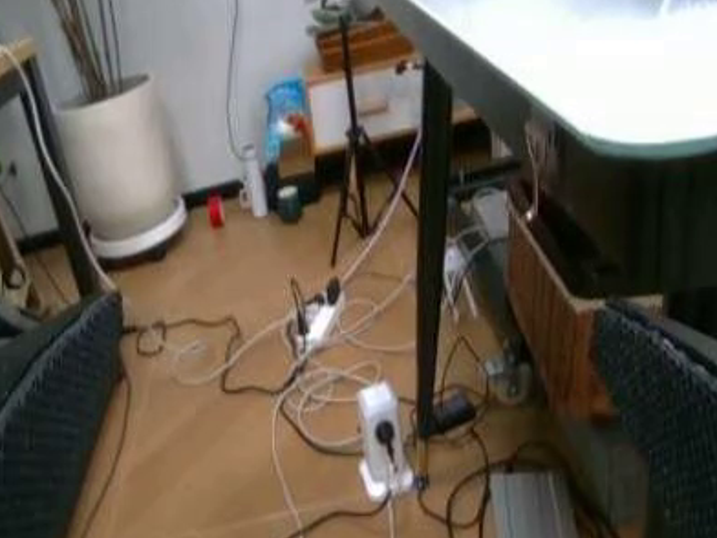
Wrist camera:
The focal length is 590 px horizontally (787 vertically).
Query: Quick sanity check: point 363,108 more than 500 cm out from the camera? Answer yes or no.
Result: no
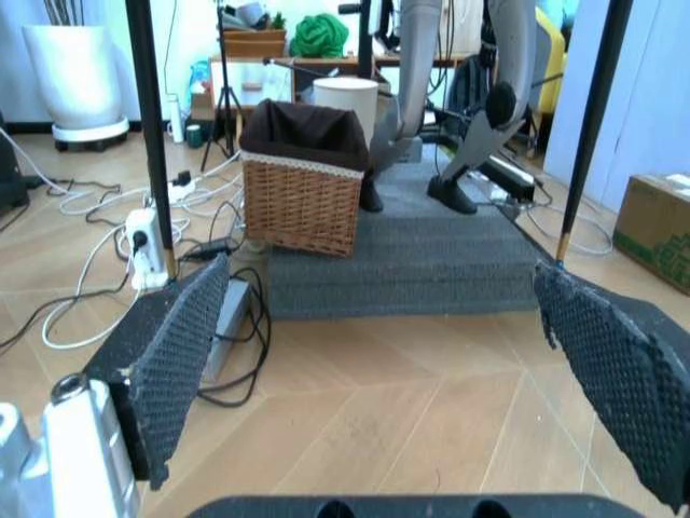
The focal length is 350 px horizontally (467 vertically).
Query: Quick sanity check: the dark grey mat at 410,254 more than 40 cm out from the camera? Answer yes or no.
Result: yes
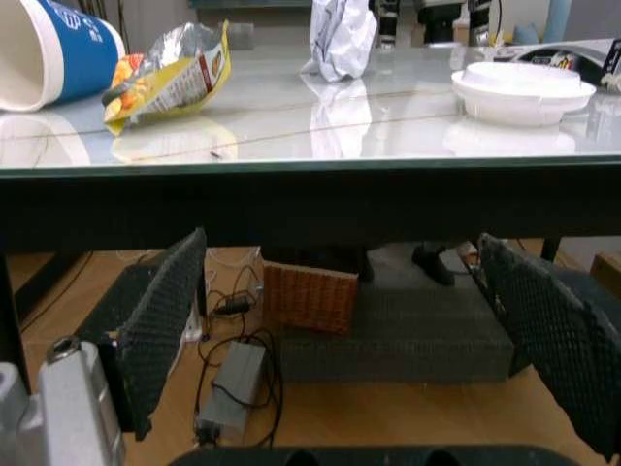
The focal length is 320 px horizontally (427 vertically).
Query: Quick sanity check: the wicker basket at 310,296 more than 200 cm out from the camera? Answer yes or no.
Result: no
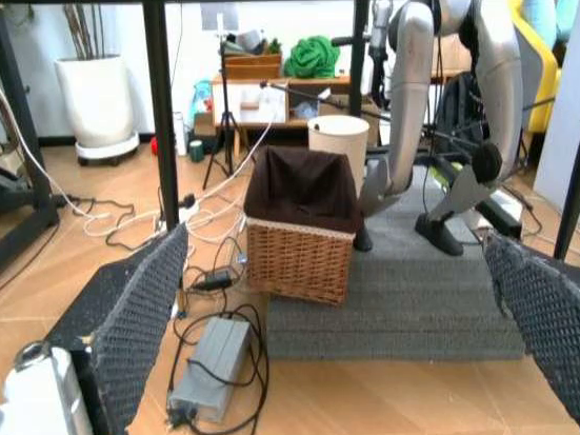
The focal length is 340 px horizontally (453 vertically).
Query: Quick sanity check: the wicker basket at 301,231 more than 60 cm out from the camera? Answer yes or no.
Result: yes
